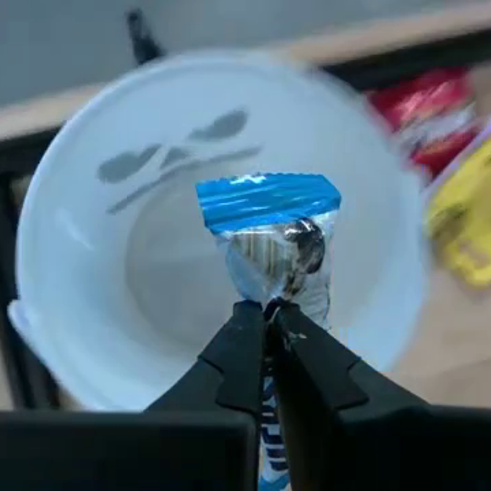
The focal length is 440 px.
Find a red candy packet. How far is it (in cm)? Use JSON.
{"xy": [426, 107], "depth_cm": 27.1}
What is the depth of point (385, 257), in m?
0.17
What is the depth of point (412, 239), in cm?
16.4
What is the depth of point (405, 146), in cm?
27.0
